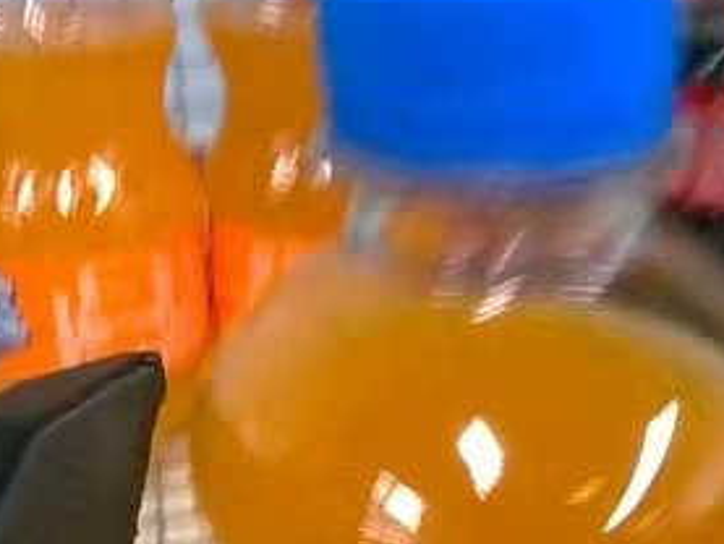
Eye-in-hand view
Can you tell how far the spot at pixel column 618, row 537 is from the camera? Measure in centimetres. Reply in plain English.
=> The spot at pixel column 618, row 537 is at a depth of 8.0 cm.
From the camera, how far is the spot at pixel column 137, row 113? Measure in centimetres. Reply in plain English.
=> Looking through the camera, the spot at pixel column 137, row 113 is about 25.3 cm away.
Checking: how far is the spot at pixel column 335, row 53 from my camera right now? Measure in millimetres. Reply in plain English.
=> The depth of the spot at pixel column 335, row 53 is 80 mm.
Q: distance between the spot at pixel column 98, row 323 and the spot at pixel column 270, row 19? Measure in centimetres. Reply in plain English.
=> The Euclidean distance from the spot at pixel column 98, row 323 to the spot at pixel column 270, row 19 measures 8.5 cm.
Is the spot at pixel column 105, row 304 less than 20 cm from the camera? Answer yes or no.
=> No.
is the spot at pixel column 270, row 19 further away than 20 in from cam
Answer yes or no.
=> No.
